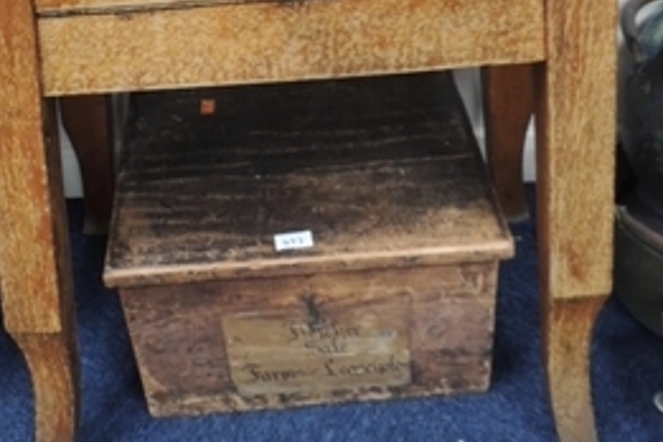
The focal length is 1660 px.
**depth of the wooden deed box @ (303,242)
No need to be exact. Spell it out.**
five feet

**Camera distance of the tapered table leg @ (577,135)? No need to be exact. Spell it out.**
five feet

**Estimate the distance that separates the wooden deed box @ (303,242) and the tapered table leg @ (577,135). No need to be exact. Spell it out.**
one foot

**Work out which of the spot at (415,8) and the deed box lid @ (298,181) is closer to the camera.**
the spot at (415,8)

**How far does the spot at (321,34) sit from the deed box lid @ (298,181)? No need to be exact. Spell it out.**
one foot

**What is the depth value of the spot at (321,34)? No need to be exact. Spell it out.**
four feet

**Give me the direct distance from the spot at (280,245) to the spot at (415,8). No need to be exact. Spell it out.**
one foot

**please estimate depth for the spot at (125,74)
No need to be exact. Spell it out.**
four feet

